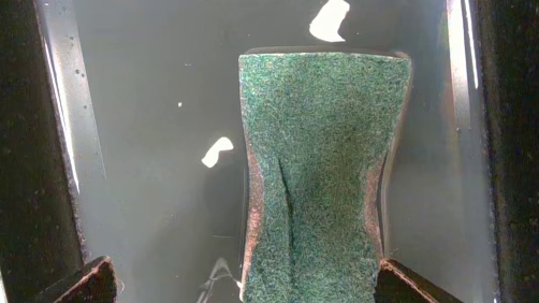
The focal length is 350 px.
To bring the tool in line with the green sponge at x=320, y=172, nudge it right.
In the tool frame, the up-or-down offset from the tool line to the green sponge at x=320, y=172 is 1.6 cm up.
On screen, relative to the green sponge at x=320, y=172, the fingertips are lower.
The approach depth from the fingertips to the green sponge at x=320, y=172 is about 3.0 cm.
